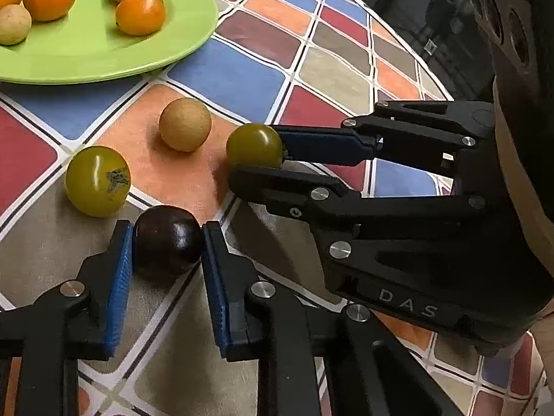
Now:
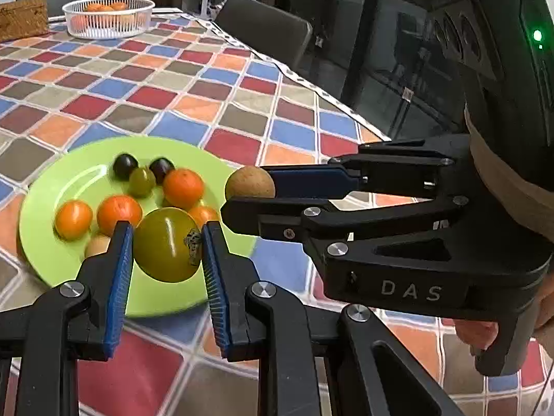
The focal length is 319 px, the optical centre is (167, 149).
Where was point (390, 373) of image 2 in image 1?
on the gripper
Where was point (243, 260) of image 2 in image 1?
on the gripper
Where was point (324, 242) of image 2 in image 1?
on the gripper
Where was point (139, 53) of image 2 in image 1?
out of view
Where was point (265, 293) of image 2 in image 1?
on the gripper
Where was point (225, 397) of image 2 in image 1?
[95, 230]
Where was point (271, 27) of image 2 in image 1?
out of view
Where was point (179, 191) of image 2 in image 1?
out of view
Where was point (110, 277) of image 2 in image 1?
on the gripper
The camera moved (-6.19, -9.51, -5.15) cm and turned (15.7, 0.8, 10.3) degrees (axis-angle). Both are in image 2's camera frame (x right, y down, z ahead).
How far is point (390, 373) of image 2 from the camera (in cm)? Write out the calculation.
Match in image 1: it moves with the camera, so can't triangulate
Depth: about 4.6 cm
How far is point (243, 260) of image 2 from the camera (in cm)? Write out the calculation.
Match in image 1: it moves with the camera, so can't triangulate
Depth: about 9.5 cm
